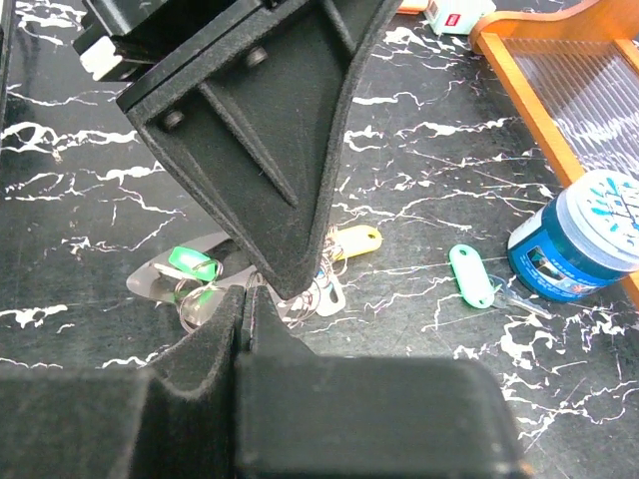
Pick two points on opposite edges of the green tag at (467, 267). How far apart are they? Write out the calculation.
True size ≈ 4.8 cm
Opposite edges: (457, 245), (485, 308)
Size in the image = √((485 − 457)² + (308 − 245)²) = 69 px
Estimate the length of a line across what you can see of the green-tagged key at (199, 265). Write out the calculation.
True size ≈ 2.4 cm
Opposite edges: (171, 253), (216, 273)
Size in the image = √((216 − 171)² + (273 − 253)²) = 49 px
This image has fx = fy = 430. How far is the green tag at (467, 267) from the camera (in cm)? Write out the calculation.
Distance from the camera = focal length × true size ÷ size in the image = 430 × 4.8 ÷ 69 = 29.9 cm
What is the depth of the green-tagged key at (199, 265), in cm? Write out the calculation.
Distance from the camera = focal length × true size ÷ size in the image = 430 × 2.4 ÷ 49 = 21.1 cm
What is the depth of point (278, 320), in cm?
10.9
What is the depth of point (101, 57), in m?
0.100
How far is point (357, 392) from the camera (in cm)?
3.2
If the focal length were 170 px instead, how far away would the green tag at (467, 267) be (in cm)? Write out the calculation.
Distance from the camera = focal length × true size ÷ size in the image = 170 × 4.8 ÷ 69 = 11.8 cm
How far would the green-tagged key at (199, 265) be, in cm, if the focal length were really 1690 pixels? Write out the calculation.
Distance from the camera = focal length × true size ÷ size in the image = 1690 × 2.4 ÷ 49 = 82.8 cm
